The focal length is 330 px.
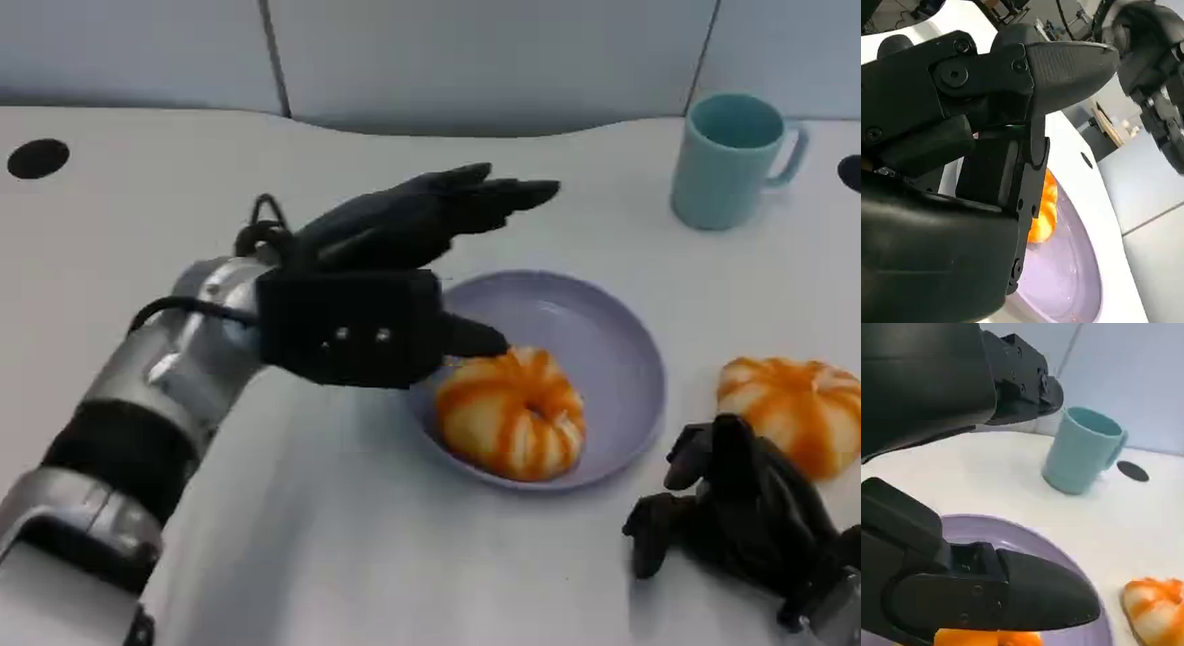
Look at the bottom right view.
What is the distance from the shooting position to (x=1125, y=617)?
302mm

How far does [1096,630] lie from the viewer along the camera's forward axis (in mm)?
262

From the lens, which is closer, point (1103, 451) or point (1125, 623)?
point (1125, 623)

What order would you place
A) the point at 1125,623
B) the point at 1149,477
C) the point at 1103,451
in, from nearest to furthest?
the point at 1125,623, the point at 1103,451, the point at 1149,477

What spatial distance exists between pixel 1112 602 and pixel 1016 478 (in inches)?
7.34

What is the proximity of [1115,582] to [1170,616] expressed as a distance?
2.43 inches

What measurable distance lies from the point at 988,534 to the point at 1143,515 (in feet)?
0.740

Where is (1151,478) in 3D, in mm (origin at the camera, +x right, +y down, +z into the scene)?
(197, -9, 523)

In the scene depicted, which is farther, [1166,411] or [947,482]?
[1166,411]

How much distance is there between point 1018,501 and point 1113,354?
23.6 centimetres

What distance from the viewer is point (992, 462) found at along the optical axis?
434mm

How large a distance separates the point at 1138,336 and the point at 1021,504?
264 millimetres

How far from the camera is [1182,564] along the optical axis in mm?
383

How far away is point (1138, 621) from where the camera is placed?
0.941 feet

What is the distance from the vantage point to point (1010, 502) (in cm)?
38.0

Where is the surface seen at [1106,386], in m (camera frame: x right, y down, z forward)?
(0.117, -0.138, 0.483)

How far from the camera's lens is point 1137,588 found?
305mm

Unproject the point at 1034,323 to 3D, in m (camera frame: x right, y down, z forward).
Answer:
(0.013, -0.190, 0.400)

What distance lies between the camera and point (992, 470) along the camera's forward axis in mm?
418

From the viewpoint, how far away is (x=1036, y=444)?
503 mm

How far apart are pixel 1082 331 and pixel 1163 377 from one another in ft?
0.495

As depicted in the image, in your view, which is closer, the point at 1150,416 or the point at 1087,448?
the point at 1087,448

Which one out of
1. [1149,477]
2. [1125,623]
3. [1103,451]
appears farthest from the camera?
[1149,477]
